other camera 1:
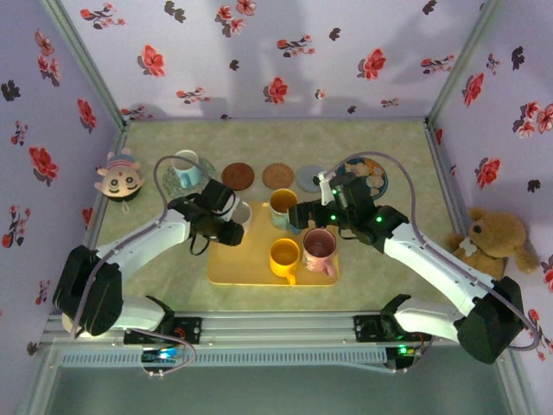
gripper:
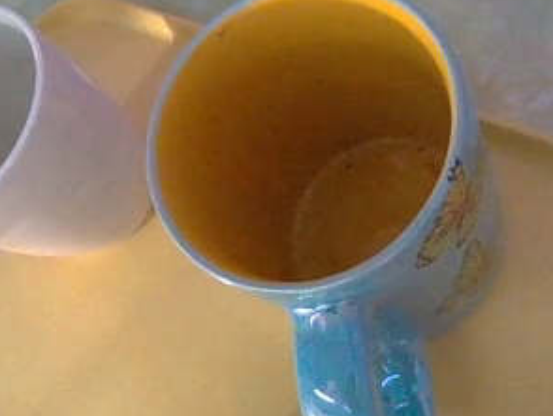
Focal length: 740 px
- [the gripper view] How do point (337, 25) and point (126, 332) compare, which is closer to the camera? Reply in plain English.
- Point (337, 25) is closer to the camera.
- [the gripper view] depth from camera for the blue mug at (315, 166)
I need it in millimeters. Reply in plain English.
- About 288 mm from the camera.
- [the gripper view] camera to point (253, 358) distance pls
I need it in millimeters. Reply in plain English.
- It's roughly 291 mm from the lens.
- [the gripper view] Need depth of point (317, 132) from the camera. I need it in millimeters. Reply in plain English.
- 271 mm.
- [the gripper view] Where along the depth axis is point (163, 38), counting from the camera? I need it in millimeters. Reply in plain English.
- 354 mm, roughly.
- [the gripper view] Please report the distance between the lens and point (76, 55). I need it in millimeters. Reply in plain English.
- 372 mm or so.
